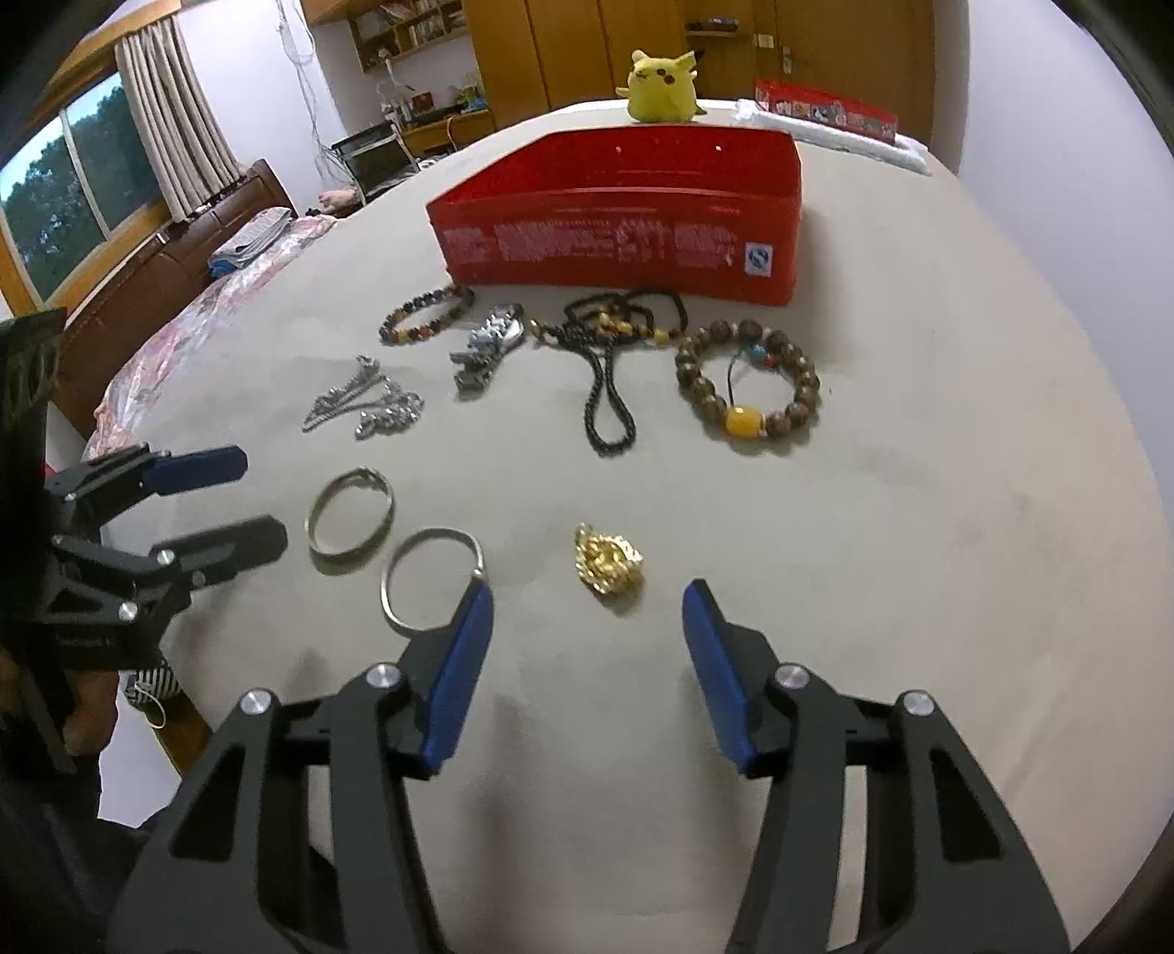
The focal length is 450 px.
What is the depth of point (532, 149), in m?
0.35
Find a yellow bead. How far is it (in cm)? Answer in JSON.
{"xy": [743, 422], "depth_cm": 17.8}
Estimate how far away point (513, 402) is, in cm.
21.7
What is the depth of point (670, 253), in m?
0.23
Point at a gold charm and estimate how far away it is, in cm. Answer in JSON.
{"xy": [605, 561], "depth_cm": 15.5}
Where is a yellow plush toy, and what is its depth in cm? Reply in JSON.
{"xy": [662, 97], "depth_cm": 56.0}
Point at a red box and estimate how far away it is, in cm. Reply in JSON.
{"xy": [695, 210], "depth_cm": 20.7}
